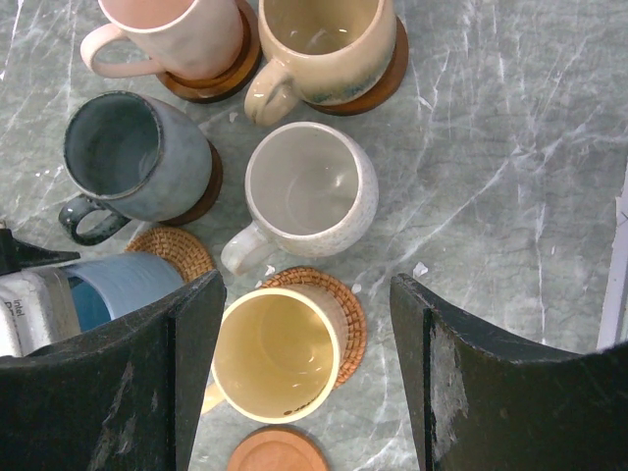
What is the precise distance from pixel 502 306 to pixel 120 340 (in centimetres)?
30.4

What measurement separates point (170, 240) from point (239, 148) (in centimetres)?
10.6

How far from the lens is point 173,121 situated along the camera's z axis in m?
0.28

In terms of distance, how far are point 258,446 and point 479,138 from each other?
1.057 ft

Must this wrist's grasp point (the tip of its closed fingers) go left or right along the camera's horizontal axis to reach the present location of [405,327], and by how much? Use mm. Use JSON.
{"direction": "right", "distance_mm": 30}

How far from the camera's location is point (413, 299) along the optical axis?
0.11 meters

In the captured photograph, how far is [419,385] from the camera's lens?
105 mm

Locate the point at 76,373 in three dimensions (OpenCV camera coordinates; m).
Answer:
(-0.039, 0.022, 0.060)

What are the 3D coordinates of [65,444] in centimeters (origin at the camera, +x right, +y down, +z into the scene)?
(-4.1, 3.4, 6.1)

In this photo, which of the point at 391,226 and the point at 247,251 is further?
the point at 391,226

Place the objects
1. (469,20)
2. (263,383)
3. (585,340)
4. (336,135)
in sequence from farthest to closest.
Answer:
(469,20) > (585,340) > (263,383) > (336,135)

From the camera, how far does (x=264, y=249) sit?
27.0 cm

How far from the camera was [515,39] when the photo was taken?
330mm

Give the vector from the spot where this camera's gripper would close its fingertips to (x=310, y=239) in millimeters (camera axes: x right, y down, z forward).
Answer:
(-4, -12, 98)

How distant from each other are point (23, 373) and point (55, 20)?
1.579 feet

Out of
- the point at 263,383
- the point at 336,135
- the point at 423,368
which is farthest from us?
the point at 263,383

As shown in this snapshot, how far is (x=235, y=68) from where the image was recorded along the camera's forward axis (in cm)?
34.8

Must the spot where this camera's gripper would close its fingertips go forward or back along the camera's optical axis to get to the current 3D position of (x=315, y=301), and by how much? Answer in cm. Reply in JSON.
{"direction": "forward", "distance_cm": 9.4}

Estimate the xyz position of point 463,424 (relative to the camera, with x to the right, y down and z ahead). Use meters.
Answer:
(0.027, 0.036, 0.073)

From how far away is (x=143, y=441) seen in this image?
0.08 meters

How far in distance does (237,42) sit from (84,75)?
17.3 centimetres

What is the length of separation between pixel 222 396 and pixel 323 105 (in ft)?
0.80

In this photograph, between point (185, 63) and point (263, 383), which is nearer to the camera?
point (263, 383)

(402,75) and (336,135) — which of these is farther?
(402,75)

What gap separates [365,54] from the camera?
258 millimetres

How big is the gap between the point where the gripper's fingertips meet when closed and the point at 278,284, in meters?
0.19

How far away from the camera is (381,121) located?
1.116 ft
